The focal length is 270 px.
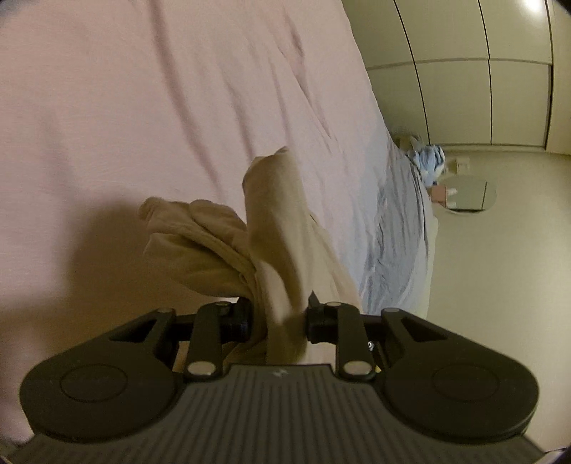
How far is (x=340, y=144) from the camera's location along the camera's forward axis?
0.700 m

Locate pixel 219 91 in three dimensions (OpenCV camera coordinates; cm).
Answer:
(-8.9, -19.9, 33.8)

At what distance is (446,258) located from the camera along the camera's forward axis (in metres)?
1.606

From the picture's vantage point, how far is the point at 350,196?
0.766 meters

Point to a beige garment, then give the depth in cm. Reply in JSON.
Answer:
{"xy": [274, 236], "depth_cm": 10.8}

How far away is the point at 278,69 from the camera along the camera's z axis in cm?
44.8

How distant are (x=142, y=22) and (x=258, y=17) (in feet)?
0.852

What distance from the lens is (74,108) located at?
0.174m

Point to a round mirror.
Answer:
[468,196]

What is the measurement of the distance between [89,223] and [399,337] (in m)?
0.261

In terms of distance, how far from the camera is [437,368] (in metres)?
0.055

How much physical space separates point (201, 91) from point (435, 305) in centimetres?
172.6

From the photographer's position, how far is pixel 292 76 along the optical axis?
19.31 inches

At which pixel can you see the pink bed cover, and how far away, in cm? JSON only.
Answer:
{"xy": [142, 89], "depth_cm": 23.7}

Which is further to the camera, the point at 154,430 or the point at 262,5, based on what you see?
the point at 262,5

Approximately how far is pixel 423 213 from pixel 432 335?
4.515ft

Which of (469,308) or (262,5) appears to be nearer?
(262,5)

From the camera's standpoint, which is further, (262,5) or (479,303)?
(479,303)

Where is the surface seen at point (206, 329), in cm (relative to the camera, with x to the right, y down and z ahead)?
(-2.5, 3.3, 8.1)

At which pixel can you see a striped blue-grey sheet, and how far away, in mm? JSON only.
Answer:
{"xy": [399, 228], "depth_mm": 1110}

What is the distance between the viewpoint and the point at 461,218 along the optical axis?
67.23 inches
